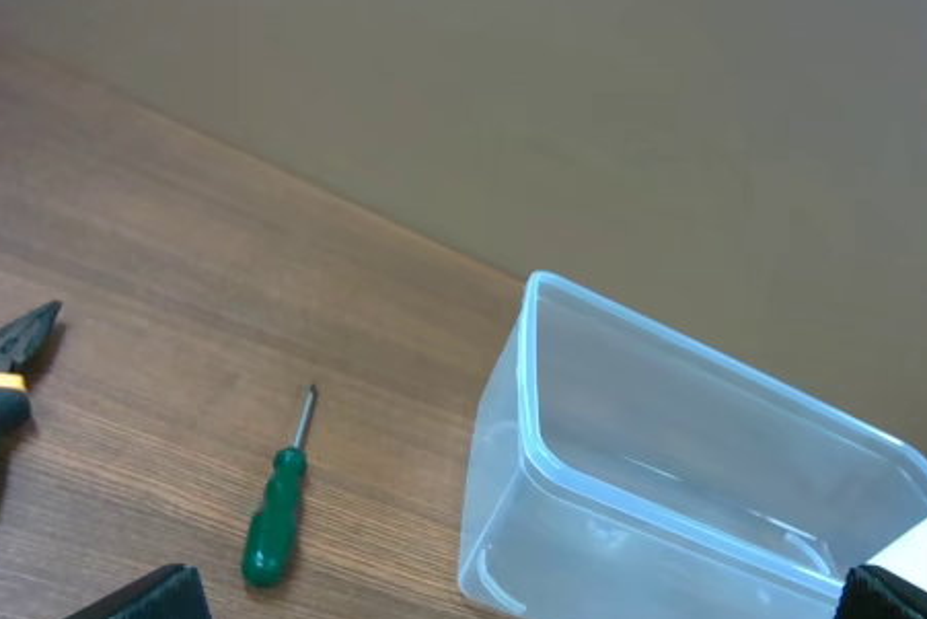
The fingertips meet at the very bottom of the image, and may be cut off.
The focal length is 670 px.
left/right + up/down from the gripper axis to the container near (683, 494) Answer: right: 0.10 metres; down: 0.20 metres
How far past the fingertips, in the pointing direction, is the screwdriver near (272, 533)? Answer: 0.14 metres
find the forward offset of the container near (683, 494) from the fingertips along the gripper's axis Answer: 0.29 metres
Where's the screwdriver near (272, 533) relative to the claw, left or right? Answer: left
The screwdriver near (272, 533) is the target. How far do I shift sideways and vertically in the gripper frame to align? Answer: left: 0.10 metres; down: 0.11 metres
